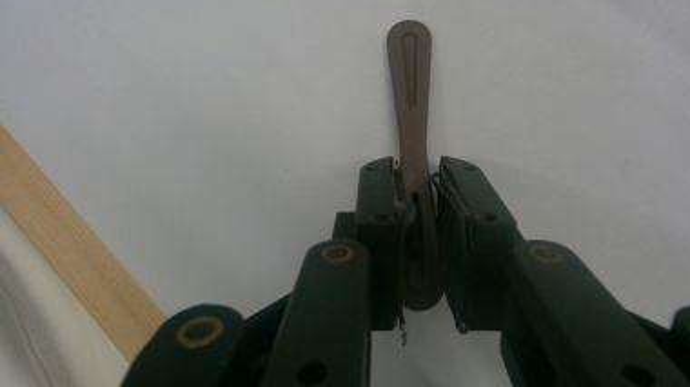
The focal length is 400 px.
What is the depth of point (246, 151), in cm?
12.5
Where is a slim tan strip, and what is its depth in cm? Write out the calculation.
Pixel: (117, 300)
Endpoints: (47, 259), (87, 225)
Apparent span = √((87 − 47)² + (259 − 225)²) = 52 px
True span ≈ 1.8 cm
Distance from the camera = focal length × true span / apparent span = 400 × 1.8 / 52 = 13.8 cm
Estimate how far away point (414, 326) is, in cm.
11.7
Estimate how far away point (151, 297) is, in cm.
12.4
